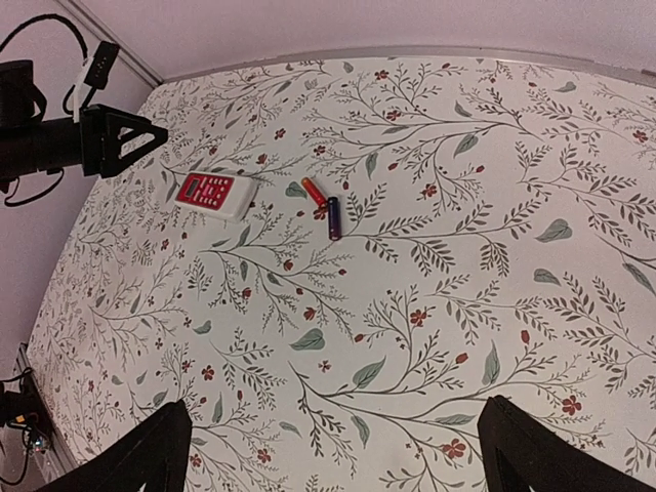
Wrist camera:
The surface at x=554, y=196 and the surface at x=295, y=394 sit about 10.8 inches from each other.
The camera sees the surface at x=92, y=349 at a depth of 17.1 inches.
Seen from the camera, the surface at x=538, y=350 lies at a depth of 8.4 inches.
